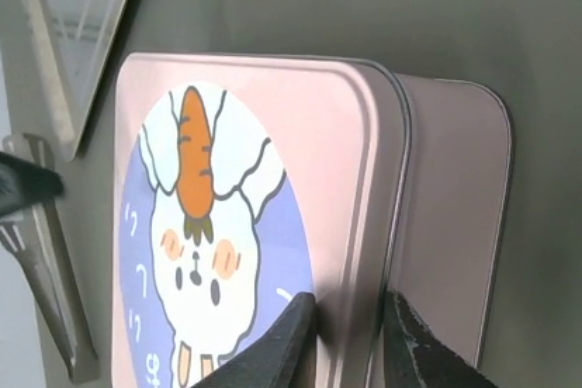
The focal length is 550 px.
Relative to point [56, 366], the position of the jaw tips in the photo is higher.
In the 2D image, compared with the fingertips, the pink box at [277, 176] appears higher.
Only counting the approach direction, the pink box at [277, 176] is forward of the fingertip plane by 1.4 in.
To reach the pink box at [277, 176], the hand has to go left.
